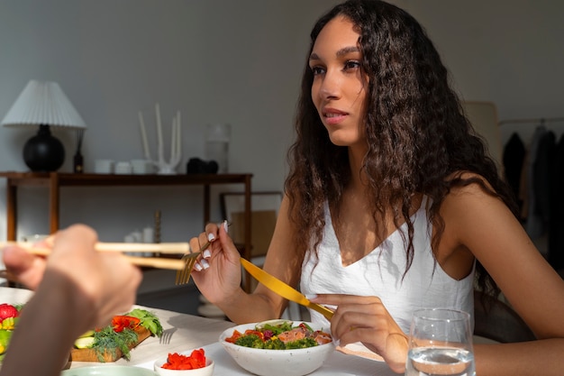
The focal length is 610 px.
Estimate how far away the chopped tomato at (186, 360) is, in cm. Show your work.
Endpoints: (161, 366), (206, 358)
Real size: about 7.3 cm
Size in the image = sqrt((206 - 161)^2 + (366 - 358)^2) = 46 px
Distance from the camera = focal length * real size / size in the image = 610 * 7.3 / 46 = 96.8 cm
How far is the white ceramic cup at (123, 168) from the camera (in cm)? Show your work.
Endpoints: (114, 167), (131, 167)
Real size: about 9.6 cm
Size in the image = 131 - 114 = 17 px
Distance from the camera = focal length * real size / size in the image = 610 * 9.6 / 17 = 344.5 cm
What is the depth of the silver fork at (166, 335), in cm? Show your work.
Endpoints: (172, 327), (163, 344)
Real size: about 4.1 cm
Size in the image = sqrt((172 - 163)^2 + (344 - 327)^2) = 19 px
Distance from the camera = focal length * real size / size in the image = 610 * 4.1 / 19 = 131.6 cm
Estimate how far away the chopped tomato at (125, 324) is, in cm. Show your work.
Endpoints: (111, 325), (140, 320)
Real size: about 5.9 cm
Size in the image = sqrt((140 - 111)^2 + (325 - 320)^2) = 29 px
Distance from the camera = focal length * real size / size in the image = 610 * 5.9 / 29 = 124.1 cm
